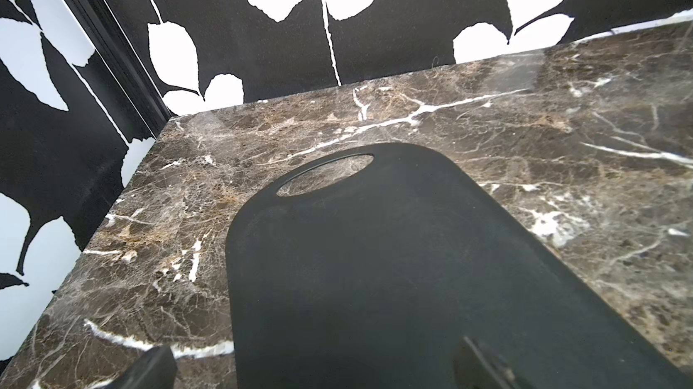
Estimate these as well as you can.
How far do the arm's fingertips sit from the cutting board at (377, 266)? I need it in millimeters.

115 mm

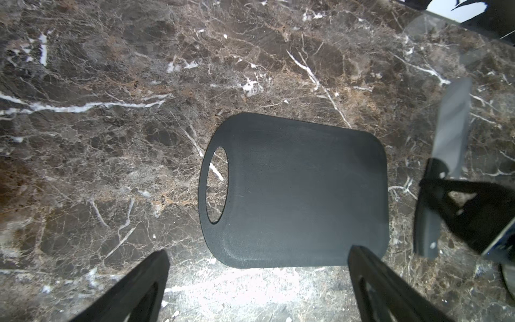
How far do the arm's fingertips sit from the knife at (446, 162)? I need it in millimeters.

325 mm

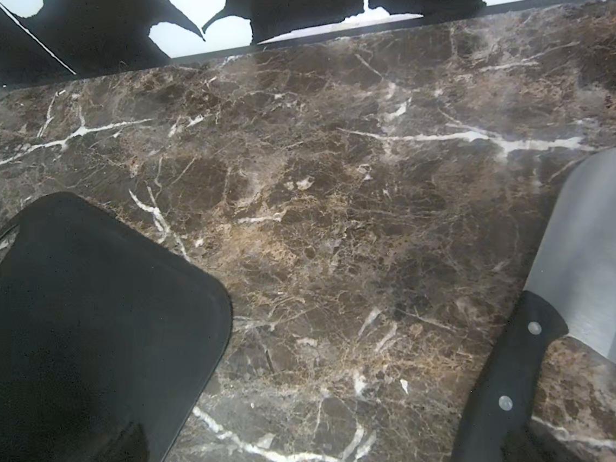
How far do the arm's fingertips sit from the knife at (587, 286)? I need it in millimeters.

208 mm

